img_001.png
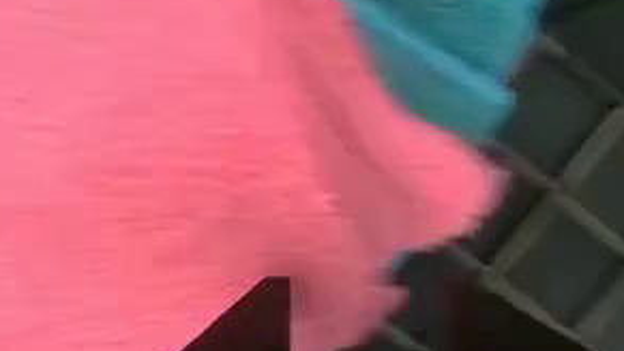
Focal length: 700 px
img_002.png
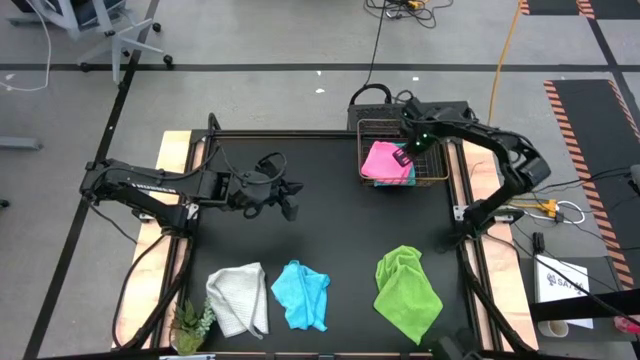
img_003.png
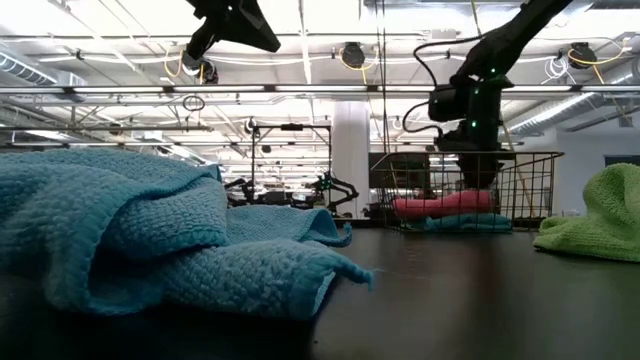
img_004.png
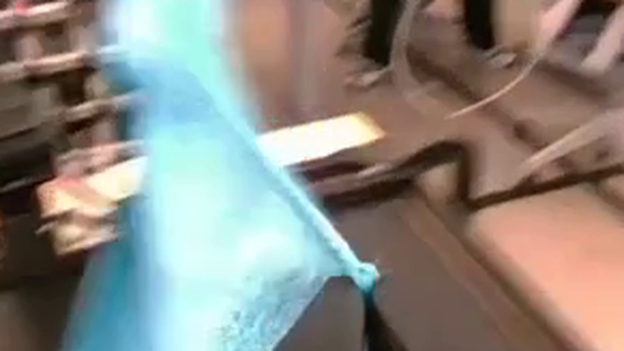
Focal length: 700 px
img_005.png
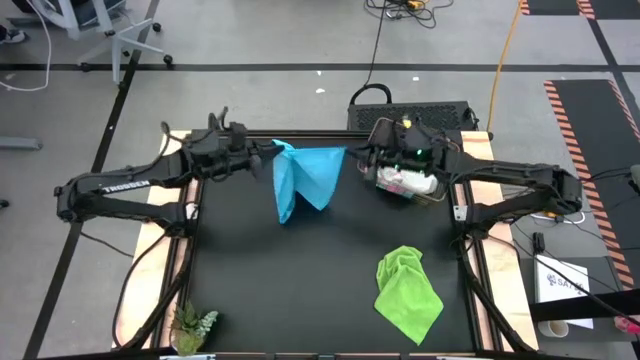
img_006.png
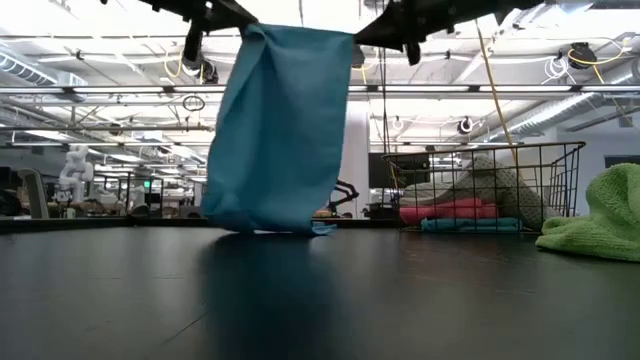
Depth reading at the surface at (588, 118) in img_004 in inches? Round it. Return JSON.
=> {"value_in": 103}
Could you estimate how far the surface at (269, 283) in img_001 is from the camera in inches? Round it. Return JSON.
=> {"value_in": 4}
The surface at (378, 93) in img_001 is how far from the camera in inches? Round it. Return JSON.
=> {"value_in": 5}
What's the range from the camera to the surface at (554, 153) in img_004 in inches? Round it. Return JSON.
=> {"value_in": 92}
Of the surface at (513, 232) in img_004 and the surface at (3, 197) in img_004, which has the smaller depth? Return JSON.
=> {"value": "surface at (3, 197) in img_004"}
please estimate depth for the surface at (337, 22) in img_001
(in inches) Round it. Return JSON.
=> {"value_in": 5}
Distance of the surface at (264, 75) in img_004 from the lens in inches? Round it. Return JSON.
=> {"value_in": 119}
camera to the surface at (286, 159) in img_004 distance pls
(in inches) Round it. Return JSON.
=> {"value_in": 30}
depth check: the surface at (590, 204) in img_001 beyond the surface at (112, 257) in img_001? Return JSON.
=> {"value": true}
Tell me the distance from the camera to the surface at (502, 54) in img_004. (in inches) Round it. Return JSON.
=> {"value_in": 124}
